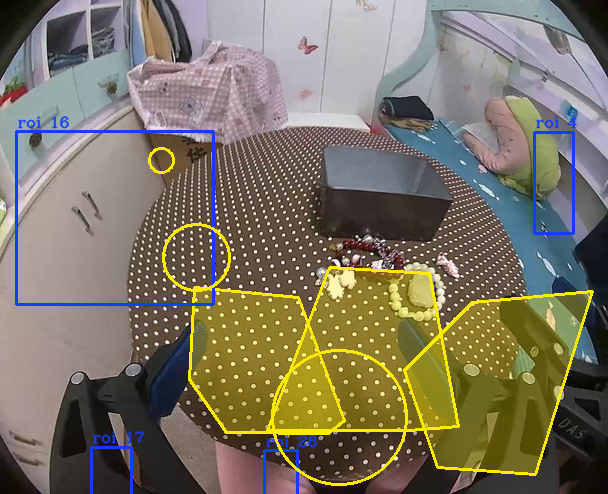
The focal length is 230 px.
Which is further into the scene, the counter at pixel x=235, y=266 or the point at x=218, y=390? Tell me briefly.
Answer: The counter at pixel x=235, y=266.
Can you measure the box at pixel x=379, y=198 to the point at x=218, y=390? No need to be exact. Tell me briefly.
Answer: Somewhere around 23 cm.
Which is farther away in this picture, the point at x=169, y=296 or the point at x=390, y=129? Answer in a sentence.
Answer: The point at x=390, y=129 lies farther out.
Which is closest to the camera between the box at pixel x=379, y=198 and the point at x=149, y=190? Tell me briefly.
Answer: Should be the box at pixel x=379, y=198.
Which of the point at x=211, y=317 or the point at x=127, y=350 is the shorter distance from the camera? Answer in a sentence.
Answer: That's the point at x=211, y=317.
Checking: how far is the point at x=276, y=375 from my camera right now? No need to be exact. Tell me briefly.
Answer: About 17 cm from the camera.
